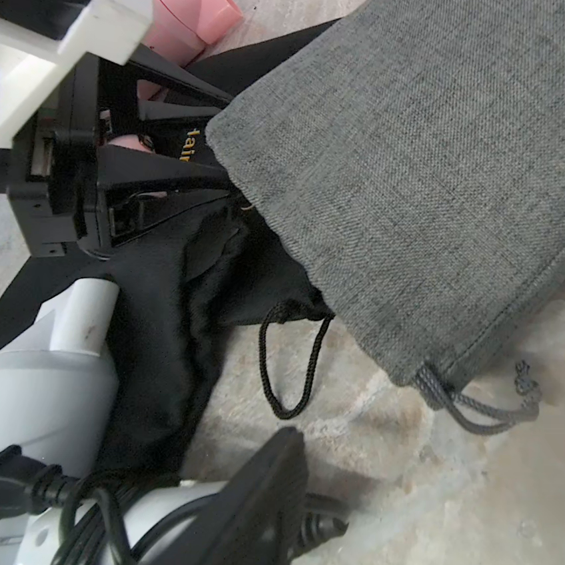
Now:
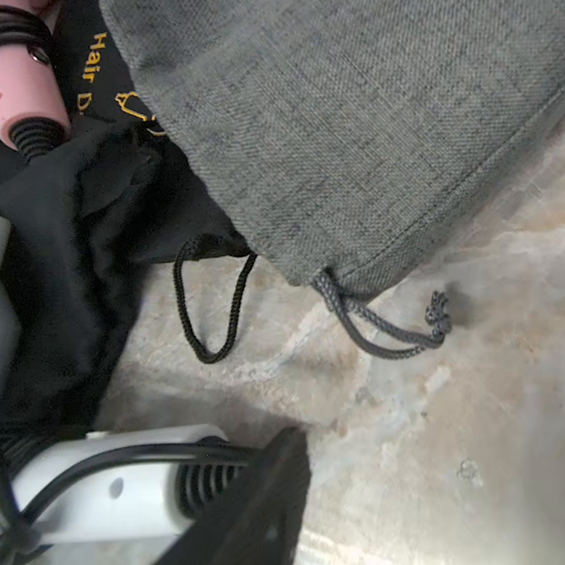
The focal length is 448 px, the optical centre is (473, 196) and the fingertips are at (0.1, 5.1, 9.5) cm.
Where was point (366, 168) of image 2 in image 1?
[456, 270]
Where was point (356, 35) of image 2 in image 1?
[441, 158]
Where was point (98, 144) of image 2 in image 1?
[200, 221]
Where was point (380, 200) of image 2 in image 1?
[469, 297]
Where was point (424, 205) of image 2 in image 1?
[507, 297]
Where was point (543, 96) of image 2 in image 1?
out of view
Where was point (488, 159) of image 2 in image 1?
[559, 253]
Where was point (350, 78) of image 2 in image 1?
[440, 195]
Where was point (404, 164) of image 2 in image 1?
[488, 264]
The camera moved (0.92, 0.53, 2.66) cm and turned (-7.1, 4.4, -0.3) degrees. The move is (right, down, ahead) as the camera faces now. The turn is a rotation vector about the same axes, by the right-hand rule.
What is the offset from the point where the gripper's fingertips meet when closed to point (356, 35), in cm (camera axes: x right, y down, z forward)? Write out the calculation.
Match in image 1: (441, 158)
Lens distortion: small, but non-square pixels can throw off triangulation
Depth ~ 15.5 cm
Right of the camera ~ -4.0 cm
Down from the camera ~ -5.2 cm
From the fingertips = (right, down, depth) - fingertips = (-4.0, -5.2, 15.5) - (0.1, 5.1, 9.5) = (-4.1, -10.3, 6.0) cm
Would closing now pinch that exact spot? no
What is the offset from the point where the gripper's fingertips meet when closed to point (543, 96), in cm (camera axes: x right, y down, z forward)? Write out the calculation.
Match in image 1: out of view, so can't triangulate
Depth ~ 15.0 cm
Right of the camera ~ 2.4 cm
Down from the camera ~ -3.1 cm
From the fingertips = (right, down, depth) - fingertips = (2.4, -3.1, 15.0) - (0.1, 5.1, 9.5) = (2.3, -8.2, 5.5) cm
Would closing now pinch that exact spot? no
